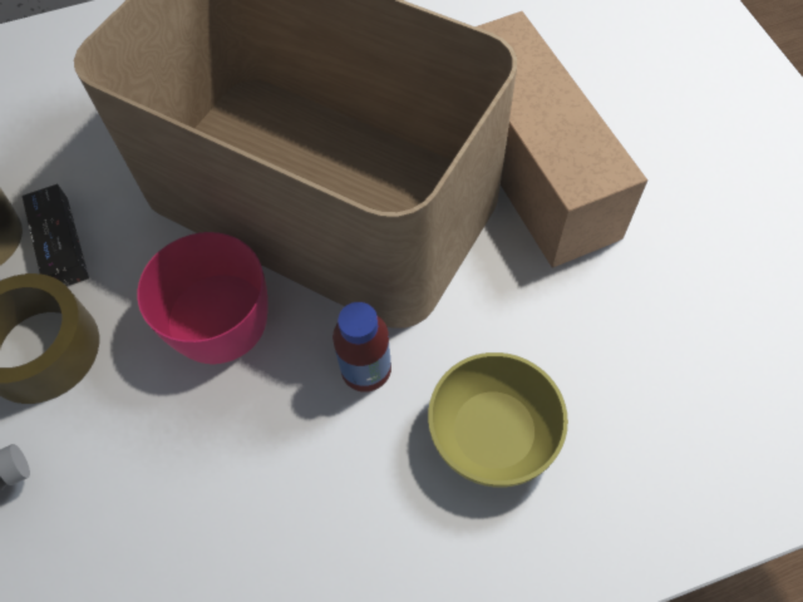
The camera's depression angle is 62 deg.
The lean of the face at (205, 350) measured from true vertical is 5 deg.
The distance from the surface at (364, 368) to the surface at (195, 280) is 20.1 centimeters.
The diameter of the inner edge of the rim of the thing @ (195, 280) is 10.3 centimeters.
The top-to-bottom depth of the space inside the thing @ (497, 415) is 3.4 centimeters.
